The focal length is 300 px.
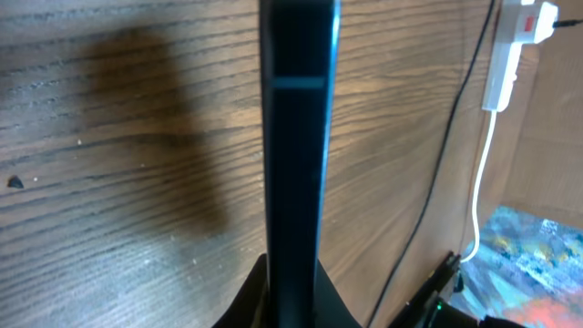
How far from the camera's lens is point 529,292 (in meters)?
0.92

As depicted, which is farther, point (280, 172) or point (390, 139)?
point (390, 139)

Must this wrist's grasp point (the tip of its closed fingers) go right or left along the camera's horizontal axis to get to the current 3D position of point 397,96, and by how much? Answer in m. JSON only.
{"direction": "right", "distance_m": 0.099}

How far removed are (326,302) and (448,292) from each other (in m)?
0.59

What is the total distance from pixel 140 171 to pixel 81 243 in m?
0.04

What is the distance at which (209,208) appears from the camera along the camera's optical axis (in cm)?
16.6

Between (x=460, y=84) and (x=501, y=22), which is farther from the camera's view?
(x=501, y=22)

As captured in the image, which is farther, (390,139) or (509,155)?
(509,155)

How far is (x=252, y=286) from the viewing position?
2.78 inches

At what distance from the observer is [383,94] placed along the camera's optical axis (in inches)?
10.17

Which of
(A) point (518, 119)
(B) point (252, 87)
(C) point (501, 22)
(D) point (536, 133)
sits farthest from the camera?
(D) point (536, 133)

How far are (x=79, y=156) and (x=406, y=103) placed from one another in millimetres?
271

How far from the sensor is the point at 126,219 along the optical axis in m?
0.14

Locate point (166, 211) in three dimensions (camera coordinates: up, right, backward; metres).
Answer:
(-0.024, -0.064, -0.150)

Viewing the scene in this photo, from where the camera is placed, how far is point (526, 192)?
2.599 ft

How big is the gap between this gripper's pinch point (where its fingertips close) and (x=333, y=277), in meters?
0.21

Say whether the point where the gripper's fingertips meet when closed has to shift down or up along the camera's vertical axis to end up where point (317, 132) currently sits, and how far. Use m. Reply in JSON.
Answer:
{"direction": "up", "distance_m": 0.039}

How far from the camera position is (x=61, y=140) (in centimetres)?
11.3

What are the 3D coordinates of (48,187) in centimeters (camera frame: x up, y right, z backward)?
(-0.9, -9.5, -11.4)

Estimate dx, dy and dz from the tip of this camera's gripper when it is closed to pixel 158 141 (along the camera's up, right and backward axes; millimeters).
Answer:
(45, -61, -43)

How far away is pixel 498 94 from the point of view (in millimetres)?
448

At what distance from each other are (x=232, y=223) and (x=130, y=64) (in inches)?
4.03

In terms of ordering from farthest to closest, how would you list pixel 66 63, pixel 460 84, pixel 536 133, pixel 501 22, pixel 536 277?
pixel 536 277, pixel 536 133, pixel 501 22, pixel 460 84, pixel 66 63

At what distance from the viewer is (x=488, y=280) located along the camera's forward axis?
1.00 metres

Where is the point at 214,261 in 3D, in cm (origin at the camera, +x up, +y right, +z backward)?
(-5.9, -4.7, -17.9)

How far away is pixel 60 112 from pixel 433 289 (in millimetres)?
557

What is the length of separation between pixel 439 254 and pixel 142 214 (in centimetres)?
51.8
